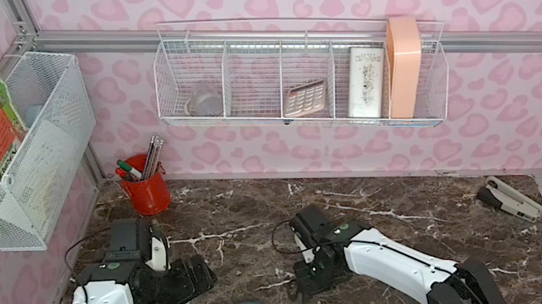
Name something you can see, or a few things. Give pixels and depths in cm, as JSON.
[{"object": "white card in basket", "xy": [366, 69], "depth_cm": 93.6}, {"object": "red pen cup", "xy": [149, 194], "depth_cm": 116.1}, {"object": "white mesh side basket", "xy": [20, 206], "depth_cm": 73.4}, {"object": "tape roll in basket", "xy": [201, 104], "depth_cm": 94.9}, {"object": "pink box in basket", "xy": [404, 36], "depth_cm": 83.2}, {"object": "black white stapler", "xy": [495, 193], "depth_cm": 116.3}]
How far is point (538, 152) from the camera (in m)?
1.23
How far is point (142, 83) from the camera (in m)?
1.07
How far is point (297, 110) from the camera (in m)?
0.93
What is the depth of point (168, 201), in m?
1.19
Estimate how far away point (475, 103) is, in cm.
111.5
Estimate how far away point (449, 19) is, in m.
0.96
